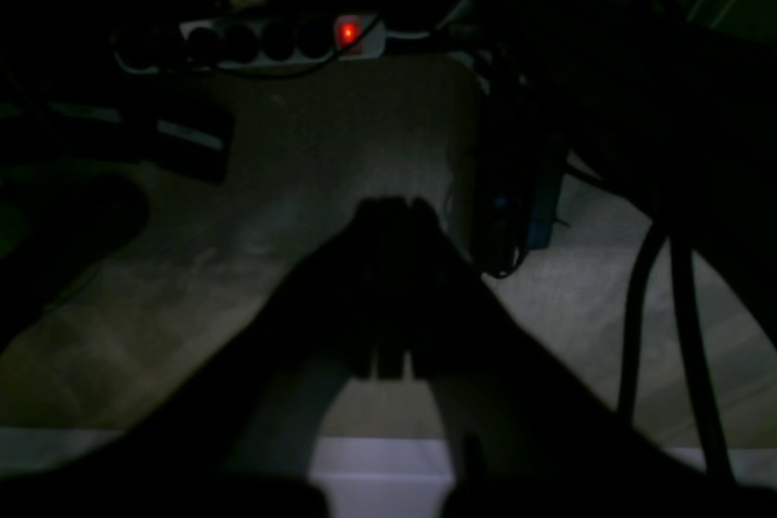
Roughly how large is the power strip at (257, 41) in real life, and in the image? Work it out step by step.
True size ~ 20.8 cm
Edges: (180, 47), (387, 32)
Size in the image = sqrt((387 - 180)**2 + (47 - 32)**2) = 208 px
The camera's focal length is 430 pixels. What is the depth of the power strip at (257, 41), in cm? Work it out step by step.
Depth = focal length * true size / size in the image = 430 * 20.8 / 208 = 43.0 cm
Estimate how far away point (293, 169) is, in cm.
64.3
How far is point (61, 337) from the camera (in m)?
0.89
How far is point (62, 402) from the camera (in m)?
1.02
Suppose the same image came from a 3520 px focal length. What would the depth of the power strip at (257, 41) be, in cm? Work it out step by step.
Depth = focal length * true size / size in the image = 3520 * 20.8 / 208 = 352.0 cm
